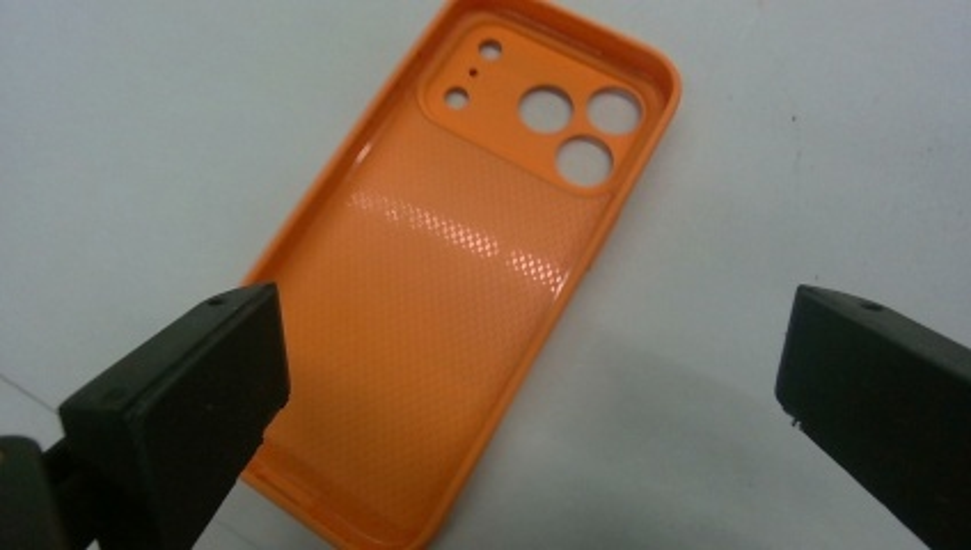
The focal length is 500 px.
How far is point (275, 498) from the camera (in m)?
0.12
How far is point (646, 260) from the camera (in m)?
0.14
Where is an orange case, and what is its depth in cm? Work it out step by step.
Position in the image: (427, 260)
Opposite edges: (310, 190), (550, 329)
Size in the image = √((550 − 310)² + (329 − 190)²) = 277 px
Real size ≈ 7.7 cm
Depth = focal length × real size ÷ size in the image = 500 × 7.7 ÷ 277 = 13.9 cm
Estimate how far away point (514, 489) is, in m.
0.12
